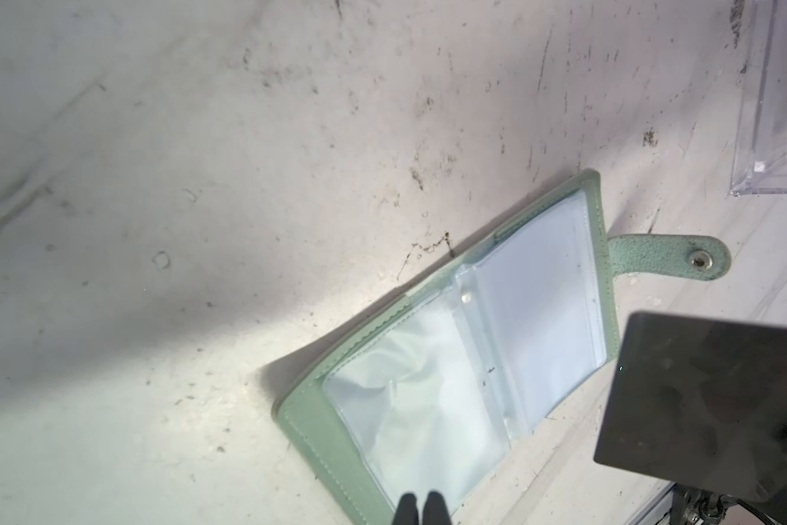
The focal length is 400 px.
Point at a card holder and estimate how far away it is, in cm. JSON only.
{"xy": [324, 440], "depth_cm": 14.0}
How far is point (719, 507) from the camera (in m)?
0.399
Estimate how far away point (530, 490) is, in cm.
21.9
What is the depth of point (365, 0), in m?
0.107
